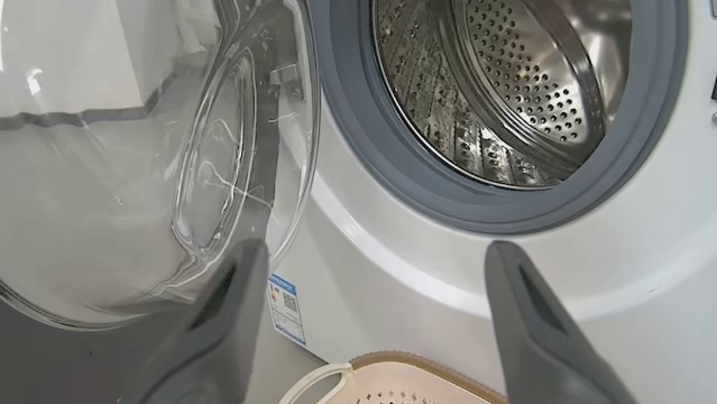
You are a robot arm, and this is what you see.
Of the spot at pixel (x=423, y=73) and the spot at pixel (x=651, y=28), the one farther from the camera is the spot at pixel (x=423, y=73).
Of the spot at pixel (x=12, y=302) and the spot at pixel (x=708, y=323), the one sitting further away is the spot at pixel (x=708, y=323).
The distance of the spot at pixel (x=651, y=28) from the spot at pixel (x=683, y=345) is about 22 cm.
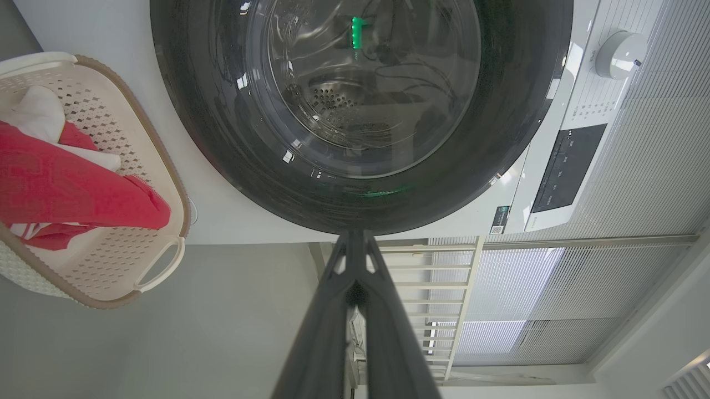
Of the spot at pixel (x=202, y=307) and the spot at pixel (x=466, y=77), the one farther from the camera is the spot at pixel (x=202, y=307).
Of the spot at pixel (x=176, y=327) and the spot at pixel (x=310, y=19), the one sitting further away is the spot at pixel (x=176, y=327).
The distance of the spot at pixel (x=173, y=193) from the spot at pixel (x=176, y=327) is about 34 cm.
